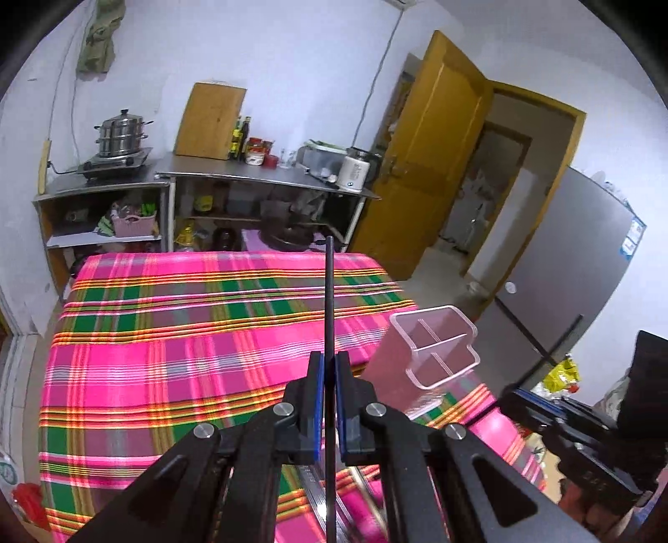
Question: If I'm looking through this camera, how far away is the surface at (274, 79)? Roughly is fine. Tell me briefly.
Answer: From the lens, the surface at (274, 79) is about 109 cm away.

Question: If I'm looking through this camera, how far away is the surface at (502, 369)? Roughly is fine. Tell me briefly.
Answer: From the lens, the surface at (502, 369) is about 104 cm away.

Question: If I'm looking through this camera, how far away is the surface at (211, 341)? Roughly is fine. Tell me briefly.
Answer: From the lens, the surface at (211, 341) is about 35 cm away.

Question: If I'm looking through this camera, how far away is the surface at (142, 287)? Roughly is fine. Tell me briefly.
Answer: From the lens, the surface at (142, 287) is about 38 cm away.

